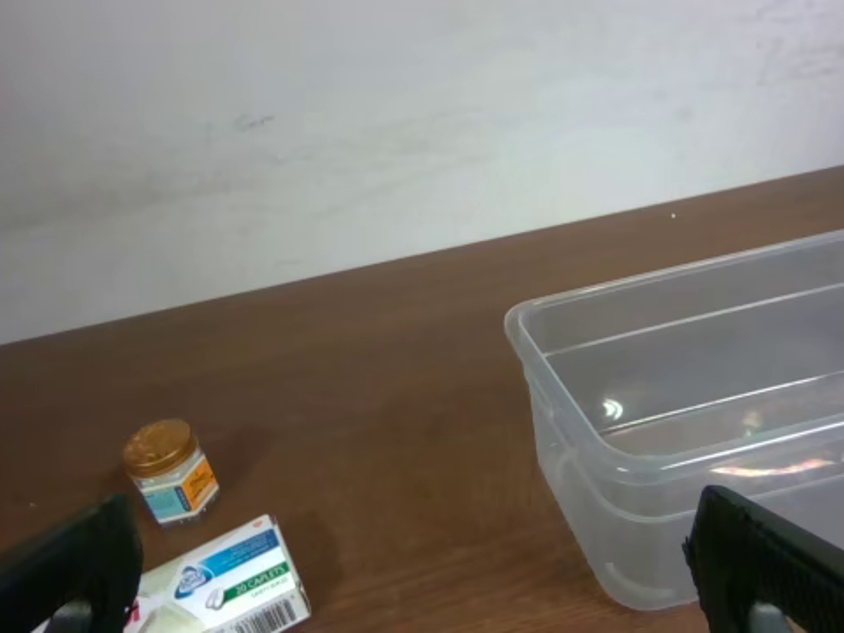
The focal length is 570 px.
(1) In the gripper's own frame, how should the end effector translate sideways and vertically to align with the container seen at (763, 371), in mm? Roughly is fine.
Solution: 210 millimeters to the right / 110 millimeters down
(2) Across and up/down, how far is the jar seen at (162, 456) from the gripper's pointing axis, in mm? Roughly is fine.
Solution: 142 millimeters to the left / 135 millimeters down
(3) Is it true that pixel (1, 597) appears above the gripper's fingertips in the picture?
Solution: no
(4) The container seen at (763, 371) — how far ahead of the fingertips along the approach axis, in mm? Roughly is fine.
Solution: ~228 millimeters
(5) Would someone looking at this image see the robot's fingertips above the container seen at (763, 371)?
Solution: no
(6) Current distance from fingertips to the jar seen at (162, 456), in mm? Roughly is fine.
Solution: ~264 millimeters
